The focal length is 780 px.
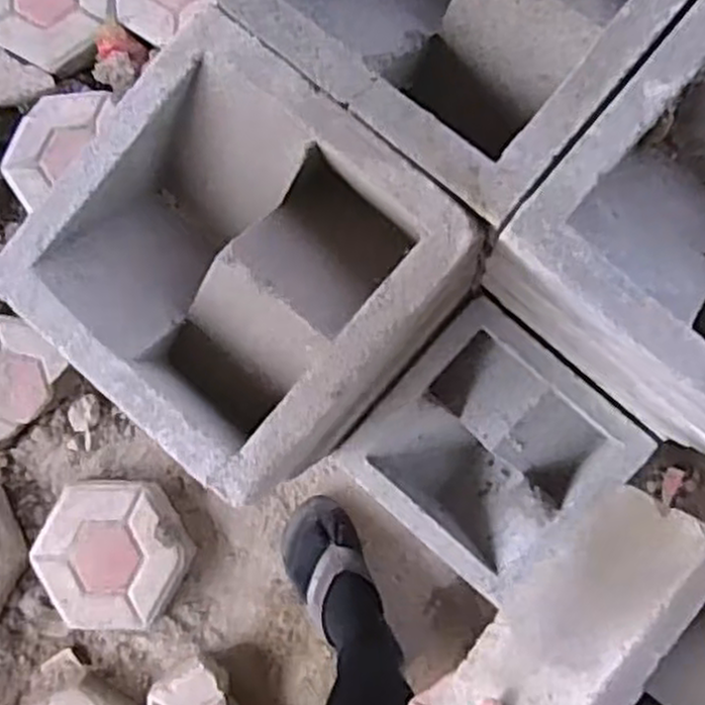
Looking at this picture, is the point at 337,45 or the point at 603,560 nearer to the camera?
the point at 337,45

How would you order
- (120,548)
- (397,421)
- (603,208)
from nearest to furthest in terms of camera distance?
1. (603,208)
2. (397,421)
3. (120,548)

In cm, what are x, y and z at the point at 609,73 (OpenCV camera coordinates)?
(12.4, -13.5, 38.9)

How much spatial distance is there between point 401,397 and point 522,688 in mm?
283

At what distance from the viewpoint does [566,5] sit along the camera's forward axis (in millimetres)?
397

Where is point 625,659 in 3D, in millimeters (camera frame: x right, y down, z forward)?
(150, 169, 435)

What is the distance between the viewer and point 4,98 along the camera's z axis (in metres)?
1.147

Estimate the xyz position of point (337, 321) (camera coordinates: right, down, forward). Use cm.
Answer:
(-0.8, -1.6, 41.7)

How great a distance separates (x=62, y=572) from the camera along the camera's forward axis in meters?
1.061

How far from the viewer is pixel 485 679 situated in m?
0.491

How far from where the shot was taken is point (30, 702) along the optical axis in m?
1.133

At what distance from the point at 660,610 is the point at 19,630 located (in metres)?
0.998

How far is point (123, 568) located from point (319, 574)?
26.9 cm

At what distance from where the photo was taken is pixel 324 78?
0.414 m

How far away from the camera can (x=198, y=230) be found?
49.1cm

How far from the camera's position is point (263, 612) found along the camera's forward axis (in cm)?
111.2

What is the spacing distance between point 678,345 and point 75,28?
41.34 inches

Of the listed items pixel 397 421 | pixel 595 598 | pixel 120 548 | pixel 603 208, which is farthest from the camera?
pixel 120 548

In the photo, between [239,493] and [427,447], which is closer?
[239,493]

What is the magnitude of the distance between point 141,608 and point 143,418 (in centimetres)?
73.1

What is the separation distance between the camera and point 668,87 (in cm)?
38.0

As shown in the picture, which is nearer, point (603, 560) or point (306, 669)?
point (603, 560)

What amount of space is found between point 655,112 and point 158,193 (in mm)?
283
